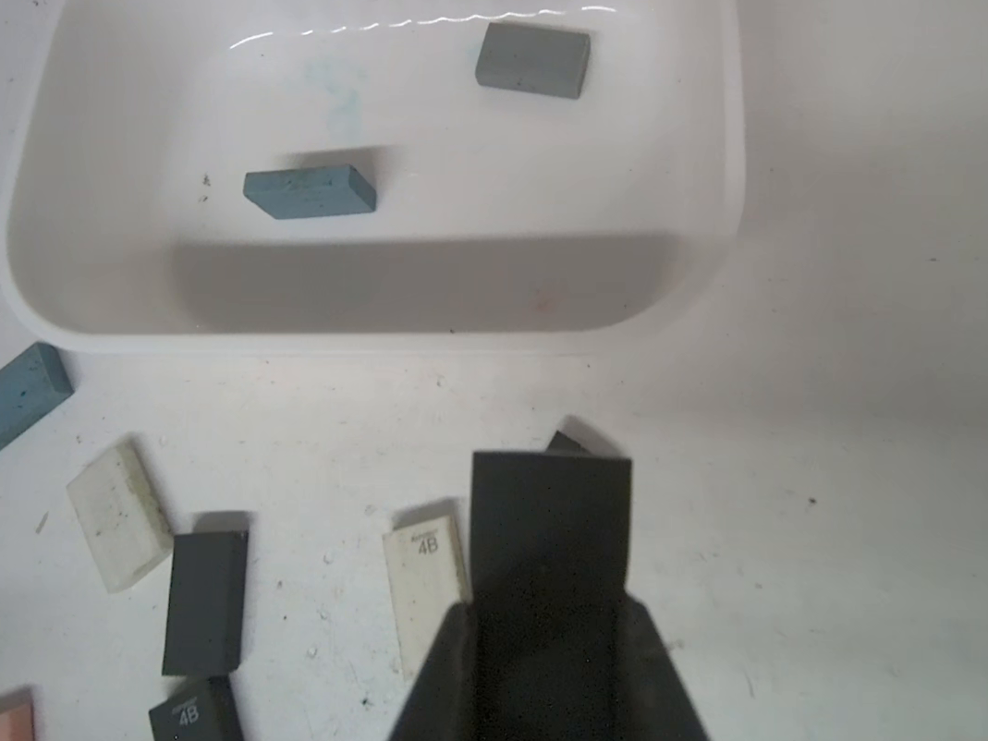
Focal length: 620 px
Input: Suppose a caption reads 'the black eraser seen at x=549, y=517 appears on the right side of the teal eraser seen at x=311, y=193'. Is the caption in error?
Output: No.
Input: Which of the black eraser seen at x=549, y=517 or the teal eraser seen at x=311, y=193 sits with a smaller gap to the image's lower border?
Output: The black eraser.
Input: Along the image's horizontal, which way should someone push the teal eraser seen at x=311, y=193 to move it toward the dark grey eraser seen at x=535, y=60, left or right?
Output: Right.
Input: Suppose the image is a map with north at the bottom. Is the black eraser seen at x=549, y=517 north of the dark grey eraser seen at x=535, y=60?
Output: Yes.
